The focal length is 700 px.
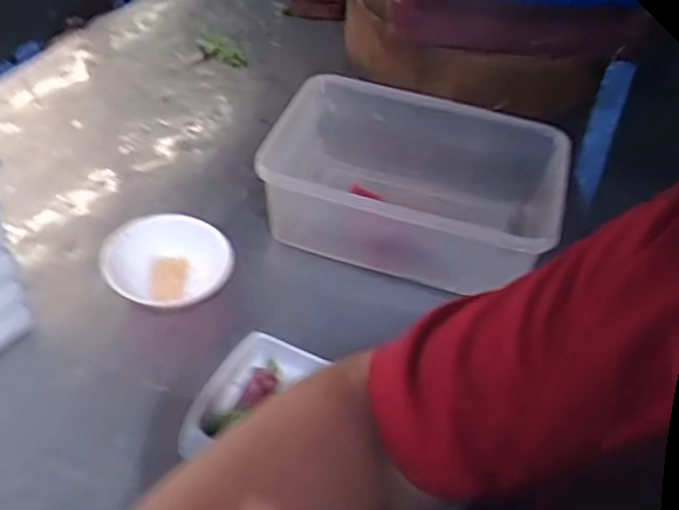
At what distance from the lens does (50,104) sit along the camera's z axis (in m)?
0.935

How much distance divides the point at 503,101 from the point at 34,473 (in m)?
0.712

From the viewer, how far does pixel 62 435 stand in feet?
1.983

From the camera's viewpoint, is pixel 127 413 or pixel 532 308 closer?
pixel 532 308

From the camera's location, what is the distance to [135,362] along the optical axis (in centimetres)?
65.0

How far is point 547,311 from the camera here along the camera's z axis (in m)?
0.289

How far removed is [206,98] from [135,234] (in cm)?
33.2

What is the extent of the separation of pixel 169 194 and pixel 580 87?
0.554 meters

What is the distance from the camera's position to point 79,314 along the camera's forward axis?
67.8 centimetres

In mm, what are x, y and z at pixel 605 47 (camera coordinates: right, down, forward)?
(339, -265, 897)

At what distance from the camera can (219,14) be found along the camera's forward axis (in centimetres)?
109.3

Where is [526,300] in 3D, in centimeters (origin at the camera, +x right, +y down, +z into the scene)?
(7.9, 1.9, 29.8)

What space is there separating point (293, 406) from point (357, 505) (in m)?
0.054

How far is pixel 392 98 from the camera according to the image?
822 mm

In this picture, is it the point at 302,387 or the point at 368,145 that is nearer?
the point at 302,387

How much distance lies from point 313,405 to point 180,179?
55.5 centimetres

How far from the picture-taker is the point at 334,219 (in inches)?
28.10

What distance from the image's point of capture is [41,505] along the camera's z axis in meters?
0.565

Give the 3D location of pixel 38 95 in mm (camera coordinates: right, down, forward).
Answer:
(-400, -212, 935)

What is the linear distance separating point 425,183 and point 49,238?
16.78 inches

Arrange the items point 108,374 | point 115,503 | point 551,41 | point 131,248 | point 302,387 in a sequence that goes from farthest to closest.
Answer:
point 551,41 > point 131,248 > point 108,374 > point 115,503 > point 302,387

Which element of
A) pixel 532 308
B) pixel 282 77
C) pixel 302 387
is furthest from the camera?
pixel 282 77
